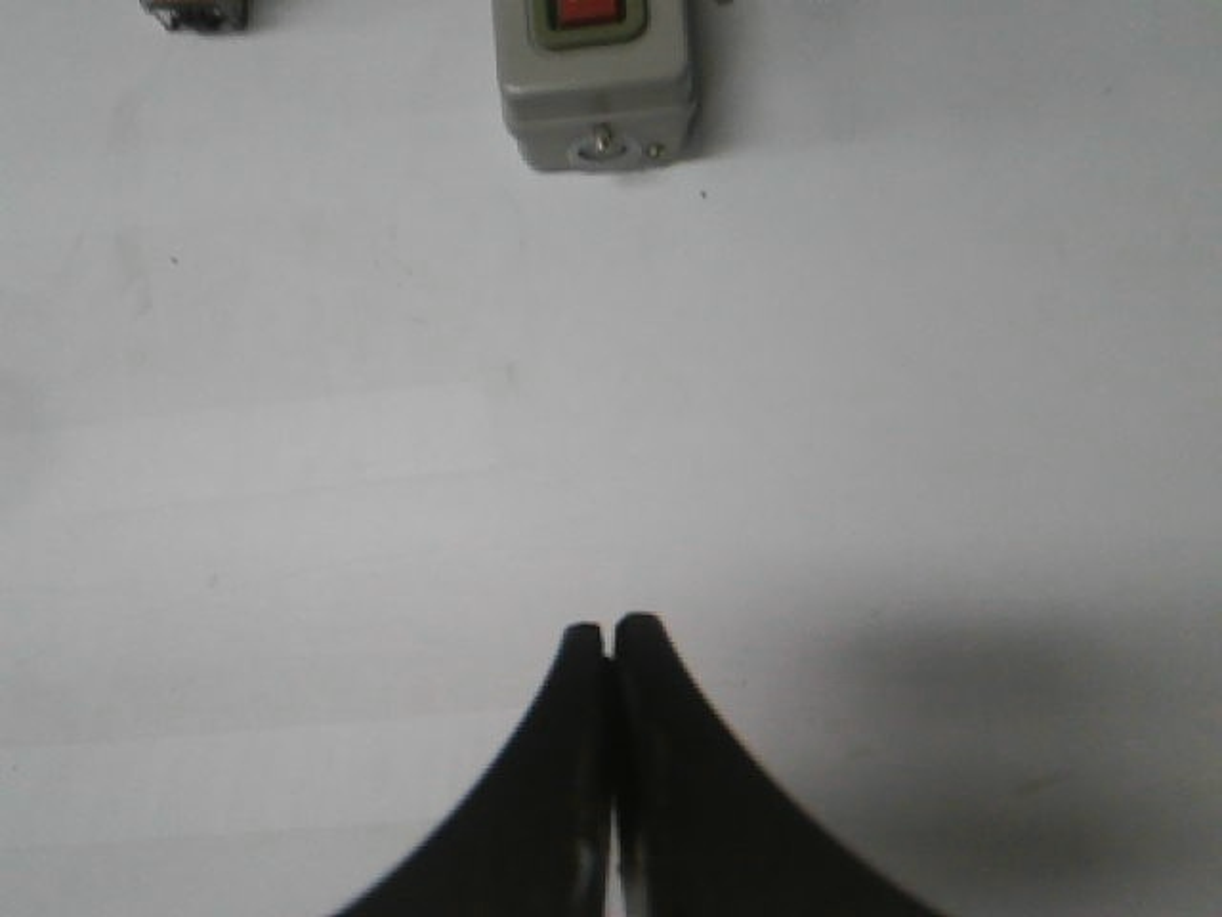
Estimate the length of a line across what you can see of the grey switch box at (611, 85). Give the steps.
Actual size ≈ 5.6 cm
Edge pixels: (501, 85), (694, 85)
Size in the image = 694 − 501 = 193 px
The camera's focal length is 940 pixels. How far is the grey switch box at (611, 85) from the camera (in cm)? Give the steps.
Depth = focal length × actual size ÷ size in the image = 940 × 5.6 ÷ 193 = 27.3 cm
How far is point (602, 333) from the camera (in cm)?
31.0
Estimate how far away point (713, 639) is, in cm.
29.0
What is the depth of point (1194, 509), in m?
0.285
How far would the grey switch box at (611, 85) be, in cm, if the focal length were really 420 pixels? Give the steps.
Depth = focal length × actual size ÷ size in the image = 420 × 5.6 ÷ 193 = 12.2 cm
